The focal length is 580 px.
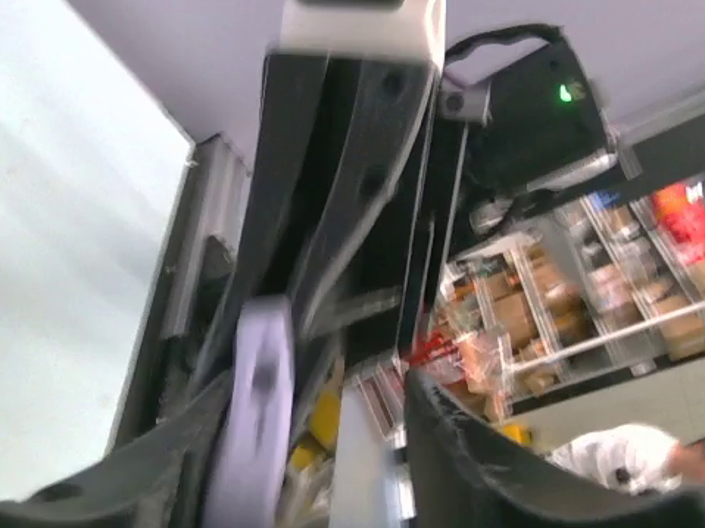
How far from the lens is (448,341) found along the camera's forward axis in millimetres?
4148

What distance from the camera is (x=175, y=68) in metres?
0.76

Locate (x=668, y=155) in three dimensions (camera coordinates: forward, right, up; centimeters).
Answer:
(101.4, 54.3, 18.6)

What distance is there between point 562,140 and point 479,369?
4.18 metres

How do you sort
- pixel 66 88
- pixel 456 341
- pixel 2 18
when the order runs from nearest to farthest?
pixel 2 18 → pixel 66 88 → pixel 456 341

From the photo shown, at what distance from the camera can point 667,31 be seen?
0.79 meters

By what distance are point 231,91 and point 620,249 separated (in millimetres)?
4445

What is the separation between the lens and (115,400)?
46.6cm

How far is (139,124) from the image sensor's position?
677mm

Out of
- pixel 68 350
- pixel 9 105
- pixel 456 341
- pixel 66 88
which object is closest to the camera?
pixel 68 350

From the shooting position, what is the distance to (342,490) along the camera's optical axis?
73.5 cm

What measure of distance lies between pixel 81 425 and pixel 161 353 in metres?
0.13

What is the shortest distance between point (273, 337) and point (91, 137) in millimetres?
537

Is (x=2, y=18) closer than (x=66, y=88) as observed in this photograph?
Yes

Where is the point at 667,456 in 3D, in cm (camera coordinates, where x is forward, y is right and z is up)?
(229.7, 126.8, -77.7)

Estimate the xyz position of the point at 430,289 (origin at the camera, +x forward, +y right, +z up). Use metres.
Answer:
(0.211, 0.028, -0.009)

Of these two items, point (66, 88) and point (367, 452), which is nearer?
point (66, 88)

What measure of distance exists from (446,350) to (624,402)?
5.079 ft

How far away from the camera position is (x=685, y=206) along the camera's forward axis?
4513mm

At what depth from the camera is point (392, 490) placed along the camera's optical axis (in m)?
0.88

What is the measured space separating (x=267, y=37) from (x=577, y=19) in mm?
400

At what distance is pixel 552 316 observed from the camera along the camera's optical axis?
4.72 m

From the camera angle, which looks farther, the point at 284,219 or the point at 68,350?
the point at 68,350
